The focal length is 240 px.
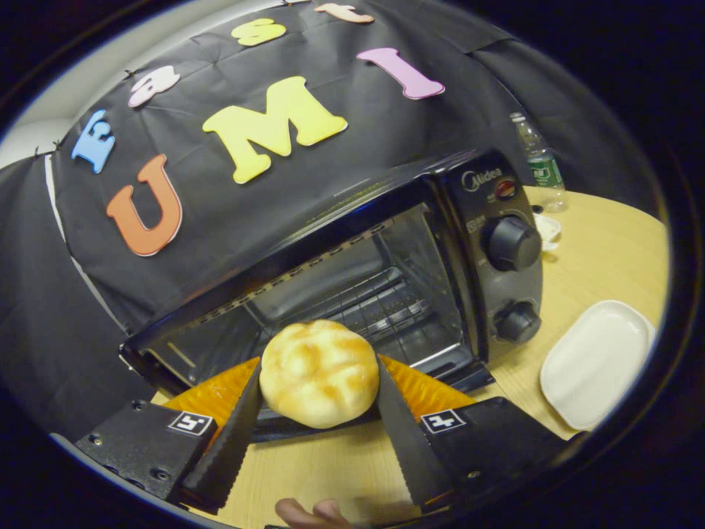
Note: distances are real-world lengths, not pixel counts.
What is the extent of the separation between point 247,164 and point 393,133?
41.5cm

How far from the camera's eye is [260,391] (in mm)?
105

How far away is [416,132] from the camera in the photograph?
0.55 m

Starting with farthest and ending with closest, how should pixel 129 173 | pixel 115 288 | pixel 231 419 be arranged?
pixel 115 288
pixel 129 173
pixel 231 419

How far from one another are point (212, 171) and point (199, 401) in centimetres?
67.3

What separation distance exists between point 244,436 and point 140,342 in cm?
14.8

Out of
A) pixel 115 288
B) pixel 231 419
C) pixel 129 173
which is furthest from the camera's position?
pixel 115 288

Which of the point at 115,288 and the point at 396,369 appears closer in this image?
the point at 396,369

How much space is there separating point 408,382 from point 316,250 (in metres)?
0.09

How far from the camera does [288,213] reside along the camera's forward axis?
1.947 feet

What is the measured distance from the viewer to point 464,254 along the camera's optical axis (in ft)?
0.43

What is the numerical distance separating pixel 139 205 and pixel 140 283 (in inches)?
12.47

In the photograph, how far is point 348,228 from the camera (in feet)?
0.38

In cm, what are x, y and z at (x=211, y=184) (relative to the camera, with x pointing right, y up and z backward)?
(-38.8, 26.2, -53.9)

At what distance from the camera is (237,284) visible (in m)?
0.12

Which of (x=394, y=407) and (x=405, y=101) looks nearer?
(x=394, y=407)

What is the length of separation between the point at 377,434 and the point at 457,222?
0.681 ft

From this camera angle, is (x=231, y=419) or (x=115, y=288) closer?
(x=231, y=419)

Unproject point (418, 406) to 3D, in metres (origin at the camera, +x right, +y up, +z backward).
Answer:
(0.032, -0.068, -0.081)

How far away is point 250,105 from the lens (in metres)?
0.50

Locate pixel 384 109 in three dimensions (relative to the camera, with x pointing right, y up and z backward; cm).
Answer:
(11.3, 49.7, -52.4)

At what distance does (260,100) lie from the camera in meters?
0.50

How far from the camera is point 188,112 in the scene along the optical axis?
45.4 centimetres
